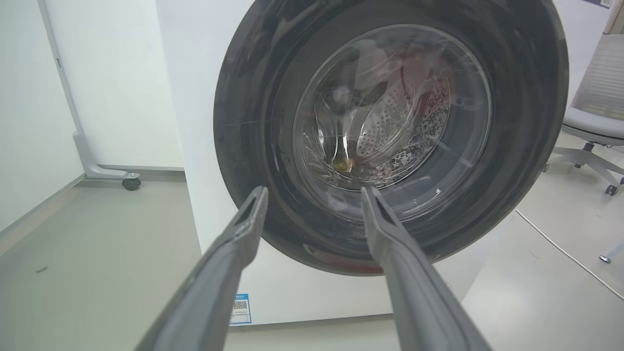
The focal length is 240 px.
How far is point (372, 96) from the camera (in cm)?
35.4
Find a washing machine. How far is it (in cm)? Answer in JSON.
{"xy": [312, 194], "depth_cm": 39.2}
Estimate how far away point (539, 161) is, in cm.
37.3
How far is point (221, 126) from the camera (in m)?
0.299
